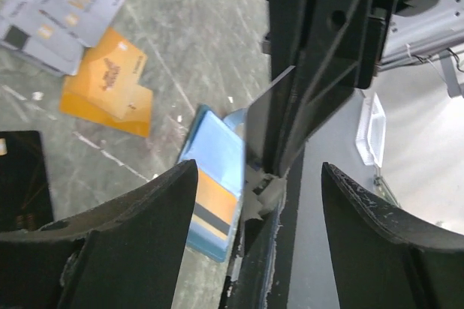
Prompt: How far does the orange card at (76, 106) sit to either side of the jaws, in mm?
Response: Left: 160 mm.

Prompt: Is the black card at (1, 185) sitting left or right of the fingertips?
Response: Left.

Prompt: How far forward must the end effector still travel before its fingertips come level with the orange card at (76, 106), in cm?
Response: Approx. 10.6 cm.

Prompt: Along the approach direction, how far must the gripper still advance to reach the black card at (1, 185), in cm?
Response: Approx. 2.2 cm.

